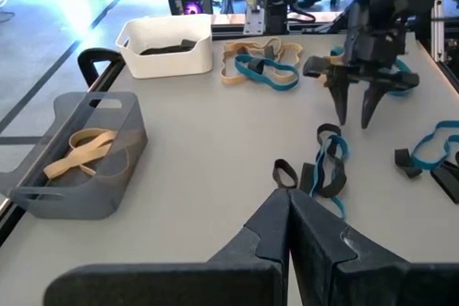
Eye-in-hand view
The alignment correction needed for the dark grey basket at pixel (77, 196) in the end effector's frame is 9.2 inches to the left and 4.7 inches down.
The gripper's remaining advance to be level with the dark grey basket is 8.9 inches.
